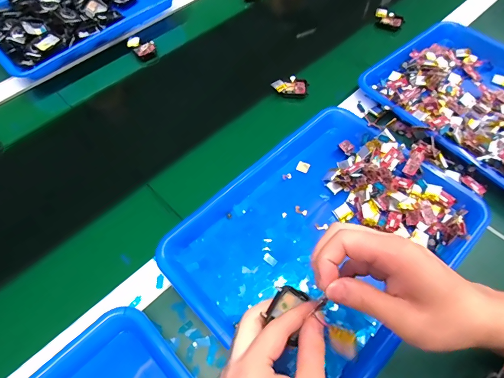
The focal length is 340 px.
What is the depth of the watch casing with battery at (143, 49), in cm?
62.1
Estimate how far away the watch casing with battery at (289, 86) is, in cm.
56.0
